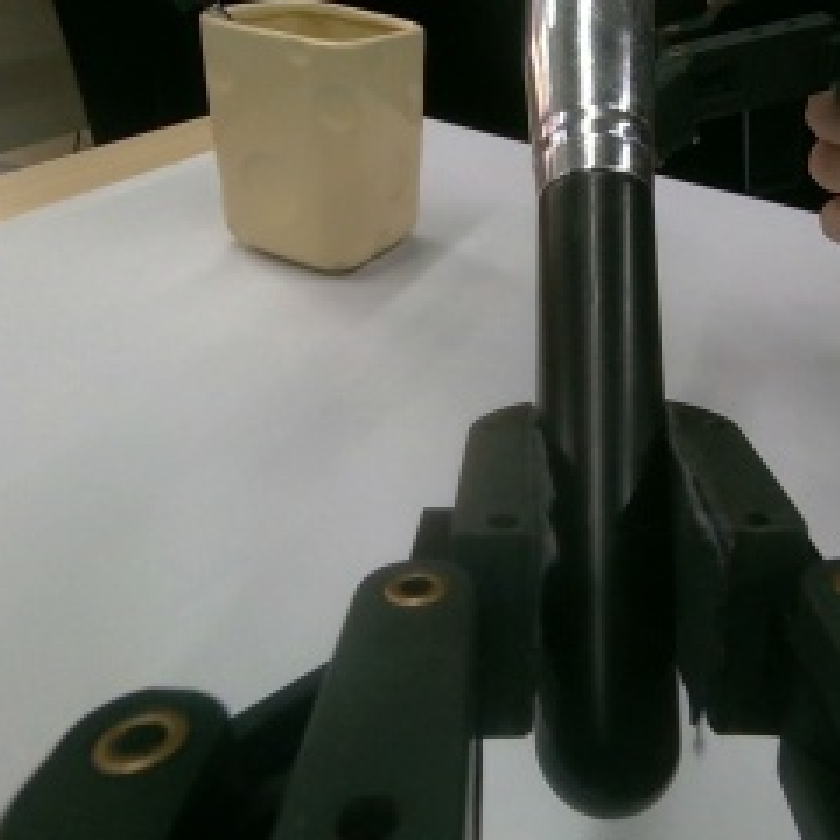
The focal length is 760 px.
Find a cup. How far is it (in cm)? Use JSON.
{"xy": [309, 61], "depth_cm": 31.3}
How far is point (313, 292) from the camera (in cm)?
36.4
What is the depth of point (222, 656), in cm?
20.2
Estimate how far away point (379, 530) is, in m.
0.25
